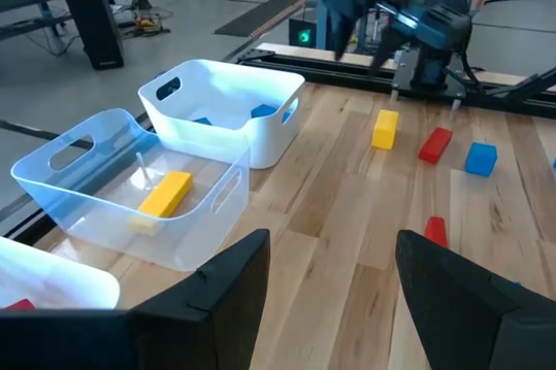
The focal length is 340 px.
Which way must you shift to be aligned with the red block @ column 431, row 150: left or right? For the red block @ column 431, row 150, it's right.
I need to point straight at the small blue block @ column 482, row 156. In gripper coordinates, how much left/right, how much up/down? The alignment correction needed for the small blue block @ column 482, row 156 in the gripper's frame is 21.1 cm right and 5.1 cm down.
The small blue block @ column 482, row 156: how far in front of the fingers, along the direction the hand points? It's 31.9 cm.
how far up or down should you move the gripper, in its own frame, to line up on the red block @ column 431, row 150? For the arm to point straight at the red block @ column 431, row 150, its up/down shift in the gripper frame is 5.1 cm down.
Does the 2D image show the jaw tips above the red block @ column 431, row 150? No.
